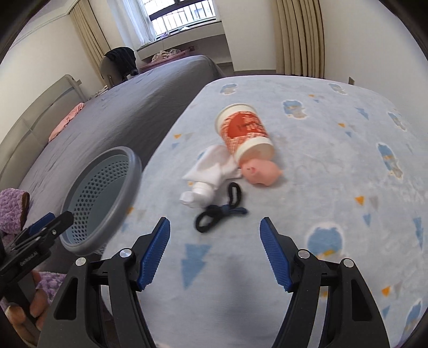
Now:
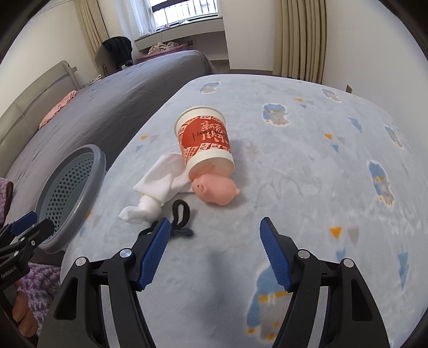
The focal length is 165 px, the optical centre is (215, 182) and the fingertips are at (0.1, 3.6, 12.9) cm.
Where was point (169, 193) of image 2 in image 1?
[221, 178]
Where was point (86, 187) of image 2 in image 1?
[125, 185]
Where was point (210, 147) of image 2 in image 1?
[256, 136]
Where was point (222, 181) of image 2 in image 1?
[267, 163]
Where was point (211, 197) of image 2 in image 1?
[260, 177]
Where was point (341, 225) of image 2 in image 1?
[364, 195]
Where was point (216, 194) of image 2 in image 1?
[264, 175]
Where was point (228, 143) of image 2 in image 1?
[267, 133]
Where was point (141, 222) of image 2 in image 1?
[196, 206]
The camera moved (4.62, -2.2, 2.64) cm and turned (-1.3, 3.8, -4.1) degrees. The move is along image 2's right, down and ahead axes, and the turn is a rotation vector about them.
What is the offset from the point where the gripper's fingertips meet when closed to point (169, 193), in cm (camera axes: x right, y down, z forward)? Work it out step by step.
Same point in image 1: (221, 178)
Lens distortion: small
With the camera's turn undone = (221, 178) rotated by (1.3, -3.8, 4.1) degrees = (210, 174)
Disparity in x = 210 − 169 = 41 px
Pixels from centre = 210 − 215 = -5 px
Depth = (focal length × move right − pixels from centre × move ahead) ÷ disparity = (165 × 4.62 − (-5) × 2.64) ÷ 41 = (762.3 − (-13.2)) ÷ 41 = 775.5 ÷ 41 = 18.9 cm
Right of the camera = (x − centre x) × depth ÷ focal length = (169 − 215) × 18.9 ÷ 165 = -5.3 cm
Down from the camera = (y − centre y) × depth ÷ focal length = (193 − 182) × 18.9 ÷ 165 = 1.3 cm
Offset = (right, down, depth) − fingertips = (-5.3, 1.3, 18.9) − (0.1, 3.6, 12.9) = (-5.4, -2.3, 6.0) cm
Between the fingers? no
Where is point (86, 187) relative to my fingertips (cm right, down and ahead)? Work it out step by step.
Same point in image 1: (125, 185)
Lens distortion: too large to triangulate
Depth by eye ≈ 20.8 cm
Right of the camera ≈ -20.9 cm
Down from the camera ≈ 0.7 cm
Offset = (right, down, depth) − fingertips = (-20.9, 0.7, 20.8) − (0.1, 3.6, 12.9) = (-21.0, -2.9, 7.9) cm
Between the fingers? no
